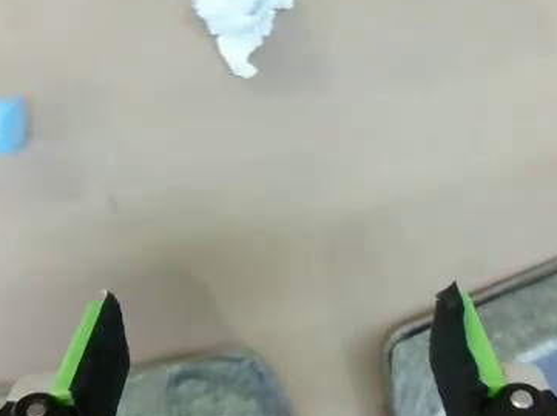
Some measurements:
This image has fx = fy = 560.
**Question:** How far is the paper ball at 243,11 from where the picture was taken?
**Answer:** about 27.7 cm

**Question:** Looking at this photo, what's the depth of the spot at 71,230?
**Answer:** about 31.7 cm

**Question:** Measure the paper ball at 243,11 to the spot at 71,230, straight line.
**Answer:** about 16.1 cm

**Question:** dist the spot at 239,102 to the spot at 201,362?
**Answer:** about 15.4 cm

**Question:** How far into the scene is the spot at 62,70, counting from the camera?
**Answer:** about 30.7 cm

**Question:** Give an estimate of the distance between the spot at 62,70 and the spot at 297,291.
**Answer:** about 19.1 cm

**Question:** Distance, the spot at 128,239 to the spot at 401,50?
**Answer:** about 19.5 cm

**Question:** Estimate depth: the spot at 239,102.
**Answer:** about 31.5 cm

